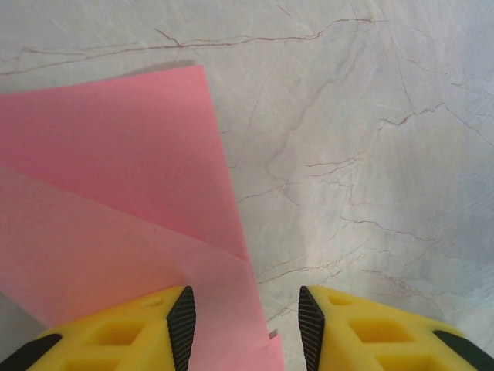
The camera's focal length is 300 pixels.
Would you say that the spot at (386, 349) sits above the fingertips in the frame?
No.
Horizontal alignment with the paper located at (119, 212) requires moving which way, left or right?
Left.
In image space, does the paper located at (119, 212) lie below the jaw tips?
No.
